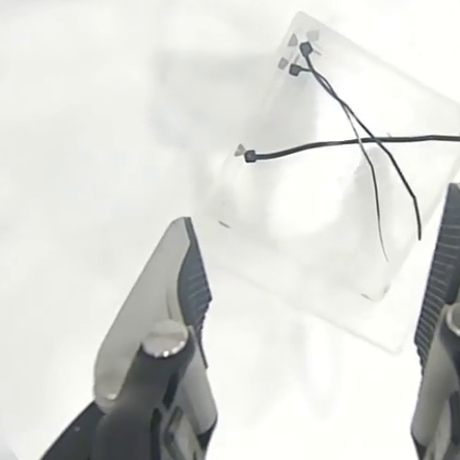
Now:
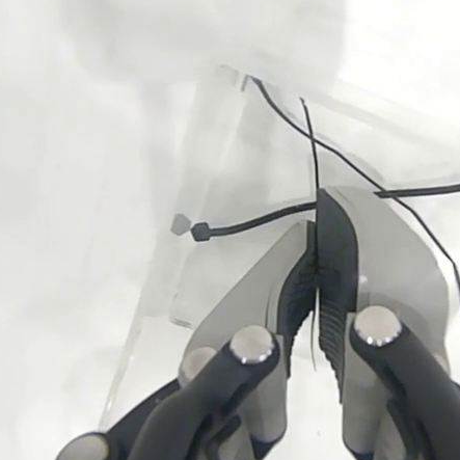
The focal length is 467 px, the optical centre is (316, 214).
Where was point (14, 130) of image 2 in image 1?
[97, 124]
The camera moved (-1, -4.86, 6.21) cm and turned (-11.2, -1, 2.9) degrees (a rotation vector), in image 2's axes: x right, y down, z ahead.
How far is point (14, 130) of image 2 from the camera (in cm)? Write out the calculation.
Same point in image 1: (97, 124)
Lens distortion: small
Corrected for the turn = (97, 124) rotated by (11.2, 1, -2.9) degrees = (88, 37)
Shift in y = 37 - 130 = -93 px
Pixels from centre = 37 - 214 = -177 px
Depth = (focal length * move down - pixels from centre * move ahead) / shift = (467 * (-4.86) - (-177) * 6.21) / (-93) = (-2269.62 - (-1099.17)) / (-93) = -1170.45 / (-93) = 12.6 cm
